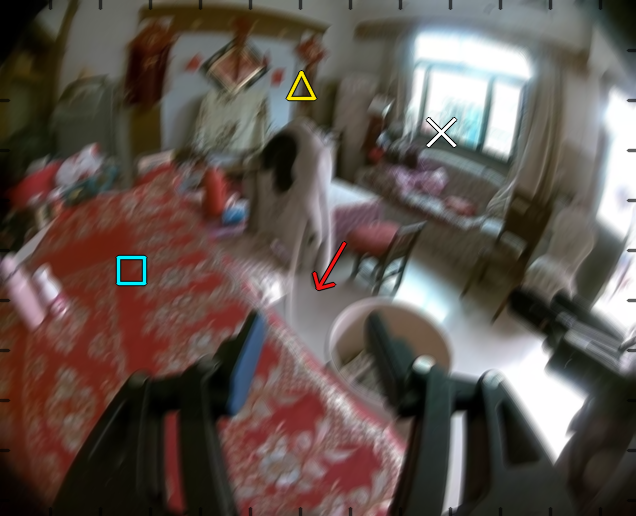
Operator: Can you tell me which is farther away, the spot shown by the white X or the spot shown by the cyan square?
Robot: The spot shown by the white X, by depth.
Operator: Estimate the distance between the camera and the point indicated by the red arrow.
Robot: The depth is 164.2 cm.
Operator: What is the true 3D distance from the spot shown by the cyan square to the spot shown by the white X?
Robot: Best guess: 372.8 cm.
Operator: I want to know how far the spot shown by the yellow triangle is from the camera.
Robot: Its depth is about 276.7 cm.
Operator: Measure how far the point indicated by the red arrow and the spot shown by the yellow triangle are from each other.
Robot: About 285.3 cm apart.
